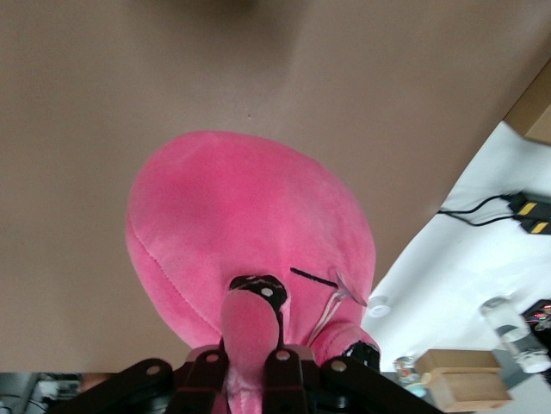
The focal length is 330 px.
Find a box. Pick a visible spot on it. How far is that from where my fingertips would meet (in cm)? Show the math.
Where the fingertips would meet: pixel (255, 329), depth: about 16.4 cm
Box: pixel (480, 392), depth: about 107.0 cm
Ahead = object depth - fingertip depth = 107.0 - 16.4 = 90.6 cm
Right of the fingertips: about 67.0 cm
Down from the fingertips: about 53.5 cm
Straight-line distance = sqrt(ahead^2 + right^2 + down^2) = sqrt(90.6^2 + 67.0^2 + 53.5^2) = 124.7 cm
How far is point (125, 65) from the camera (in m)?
0.45
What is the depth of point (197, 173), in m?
0.22
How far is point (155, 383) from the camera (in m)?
0.10
